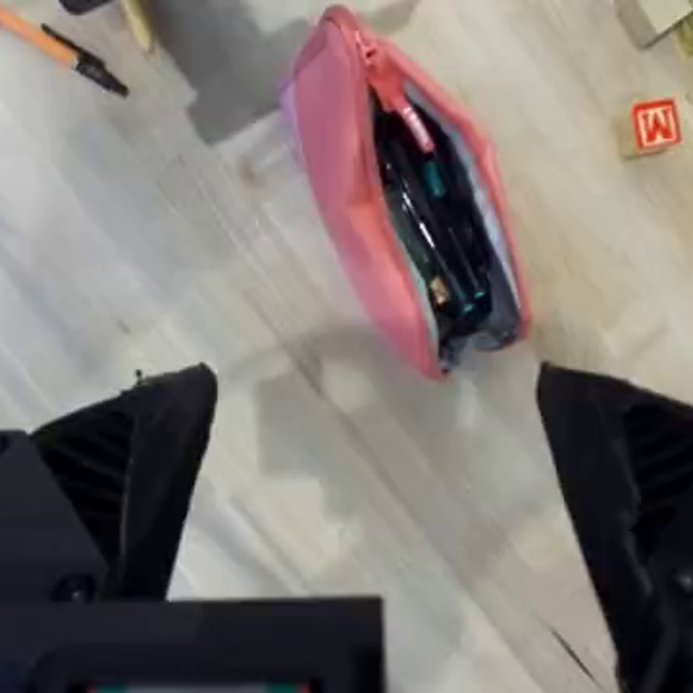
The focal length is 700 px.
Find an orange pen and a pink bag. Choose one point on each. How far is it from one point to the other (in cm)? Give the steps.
Orange pen: at (45, 39), depth ~ 44.2 cm
Pink bag: at (349, 64), depth ~ 37.6 cm
Difference in the image plane ~ 19.8 cm
Depth difference = 44.2 - 37.6 = 6.6 cm
Straight-line distance = sqrt(difference in the image plane**2 + depth difference**2) = sqrt(19.8**2 + 6.6**2) = 20.9 cm
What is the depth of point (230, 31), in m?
0.461
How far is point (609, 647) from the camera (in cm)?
50.9
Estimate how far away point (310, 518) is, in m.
0.484
